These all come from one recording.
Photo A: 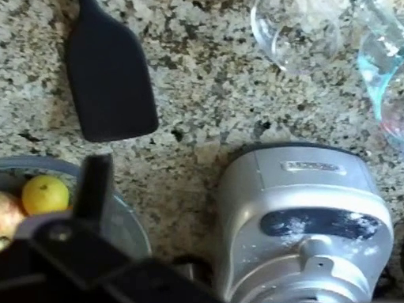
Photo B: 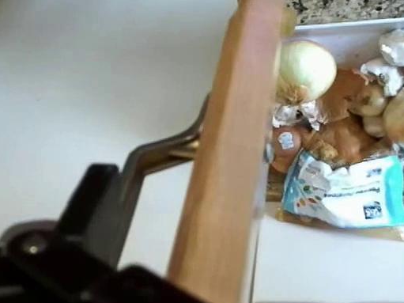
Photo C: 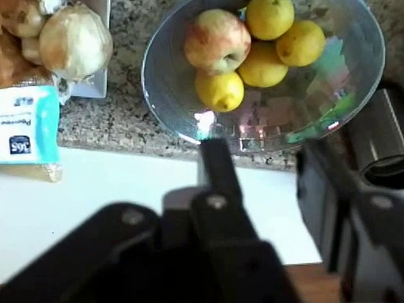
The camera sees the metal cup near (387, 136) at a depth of 82 cm.
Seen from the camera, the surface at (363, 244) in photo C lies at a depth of 13 cm.
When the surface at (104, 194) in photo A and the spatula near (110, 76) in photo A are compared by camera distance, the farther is the spatula near (110, 76) in photo A.
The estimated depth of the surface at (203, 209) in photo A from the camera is 82 cm.
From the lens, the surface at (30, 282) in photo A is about 11 cm away.
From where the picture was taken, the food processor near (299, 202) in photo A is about 66 cm away.
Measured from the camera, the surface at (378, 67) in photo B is 81 cm away.
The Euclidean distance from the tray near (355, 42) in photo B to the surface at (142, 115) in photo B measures 50 cm.
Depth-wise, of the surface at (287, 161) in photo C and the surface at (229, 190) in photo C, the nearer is the surface at (229, 190) in photo C.
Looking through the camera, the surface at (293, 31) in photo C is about 74 cm away.
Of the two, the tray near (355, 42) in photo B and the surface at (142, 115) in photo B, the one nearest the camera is the tray near (355, 42) in photo B.
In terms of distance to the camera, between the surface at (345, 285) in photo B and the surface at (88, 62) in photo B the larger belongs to the surface at (88, 62) in photo B.
